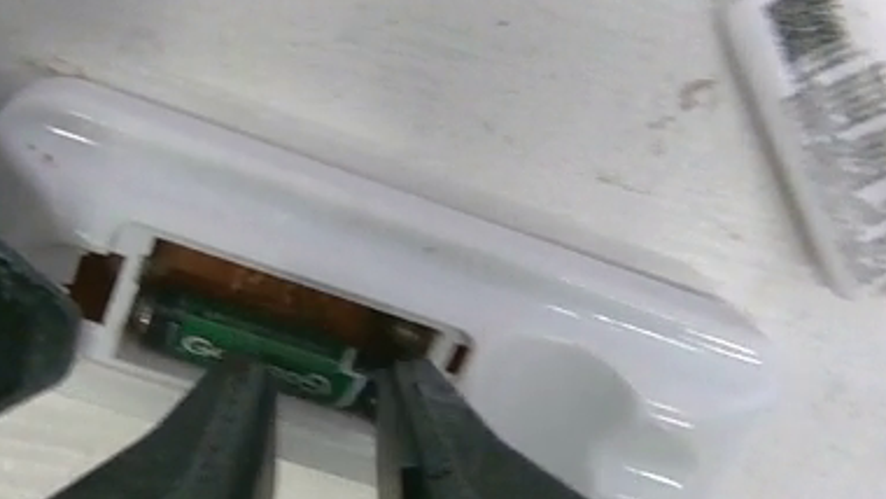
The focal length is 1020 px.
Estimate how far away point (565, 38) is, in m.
0.16
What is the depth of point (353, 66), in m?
0.16
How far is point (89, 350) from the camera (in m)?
0.15
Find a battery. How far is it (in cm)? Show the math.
Location: (190, 327)
Edges: (133, 309), (366, 385)
Size in the image = √((366 - 133)² + (385 - 309)²) = 245 px
True size ≈ 3.7 cm
Distance from the camera = focal length × true size / size in the image = 1020 × 3.7 / 245 = 15.4 cm
